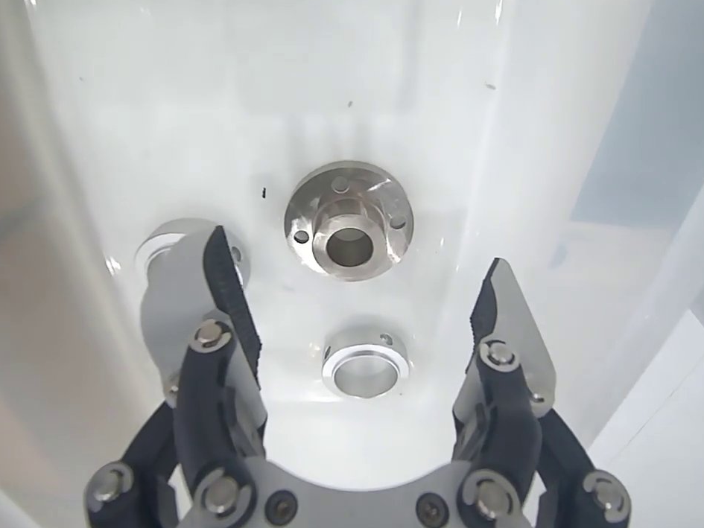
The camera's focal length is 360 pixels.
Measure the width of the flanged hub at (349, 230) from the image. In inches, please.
The flanged hub at (349, 230): about 2.1 in.

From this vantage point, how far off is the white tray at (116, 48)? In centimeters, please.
Maybe 12.4 cm.

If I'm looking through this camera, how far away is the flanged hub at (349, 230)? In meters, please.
The camera is 0.144 m from the flanged hub at (349, 230).

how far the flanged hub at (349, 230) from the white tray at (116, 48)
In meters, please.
The distance is about 0.108 m.

